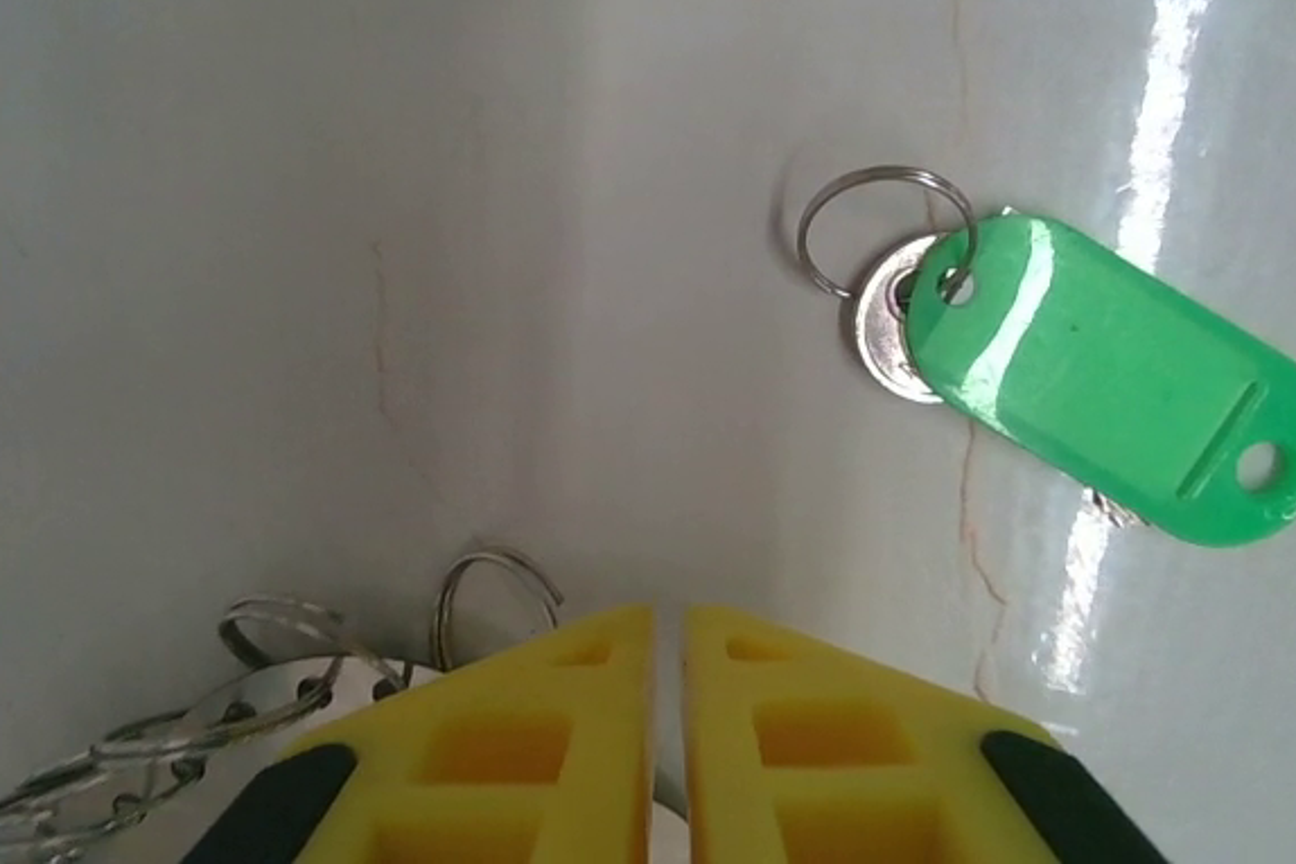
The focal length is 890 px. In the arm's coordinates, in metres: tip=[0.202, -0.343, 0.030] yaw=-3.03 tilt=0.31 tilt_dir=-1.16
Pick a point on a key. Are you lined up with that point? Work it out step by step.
Key: at (1116, 380)
Spot straight below the gripper: (677, 601)
Error right in the image ≈ 0.046 m
Error up in the image ≈ 0.028 m
Image right, in the arm's axes = (cos(yaw), sin(yaw)) = (cos(-3.03), sin(-3.03)) = (-0.994, -0.111)
Image up, in the arm's axes = (-sin(yaw), cos(yaw)) = (0.111, -0.994)
Move = error right × image right + error up × image up = 0.046 × (-0.994, -0.111) + 0.028 × (0.111, -0.994) = (-0.043, -0.033) m
Goal = tip + move = (0.202, -0.343) + (-0.043, -0.033) = (0.159, -0.376) m
Distance to move = √((-0.043)² + (-0.033)²) = 0.054 m
Lined up (within 0.02 m)? 0.054 ≥ 0.02, so no
